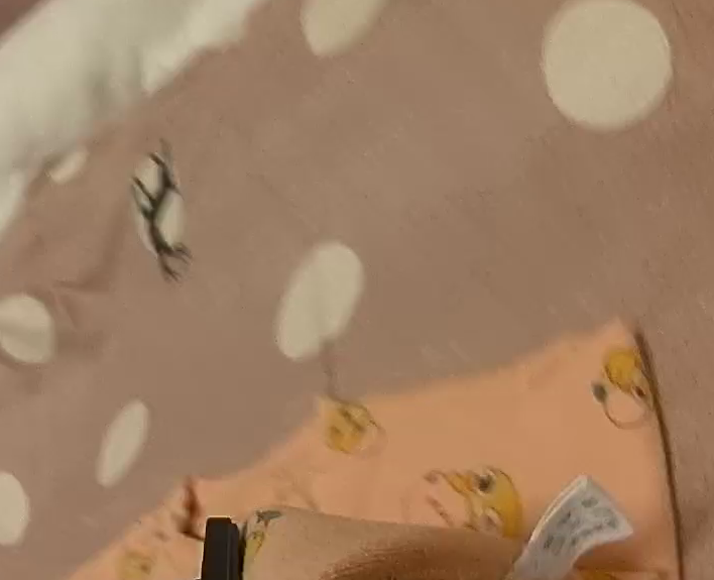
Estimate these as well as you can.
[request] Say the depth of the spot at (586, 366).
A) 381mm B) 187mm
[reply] B
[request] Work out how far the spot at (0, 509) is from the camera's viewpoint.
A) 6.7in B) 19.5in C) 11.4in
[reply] B
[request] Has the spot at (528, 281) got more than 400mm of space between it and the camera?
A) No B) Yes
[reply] A
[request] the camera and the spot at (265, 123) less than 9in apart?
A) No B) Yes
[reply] A
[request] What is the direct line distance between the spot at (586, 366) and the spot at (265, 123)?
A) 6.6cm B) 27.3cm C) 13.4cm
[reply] B
